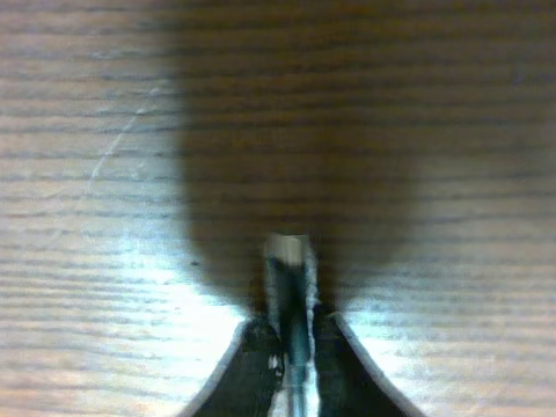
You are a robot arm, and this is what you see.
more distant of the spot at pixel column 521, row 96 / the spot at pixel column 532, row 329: spot at pixel column 532, row 329
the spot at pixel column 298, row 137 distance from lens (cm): 7.4
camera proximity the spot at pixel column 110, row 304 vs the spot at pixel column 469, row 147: spot at pixel column 469, row 147
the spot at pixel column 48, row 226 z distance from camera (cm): 8.7
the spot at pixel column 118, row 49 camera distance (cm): 6.8
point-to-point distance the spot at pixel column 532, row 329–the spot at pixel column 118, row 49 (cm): 11.2
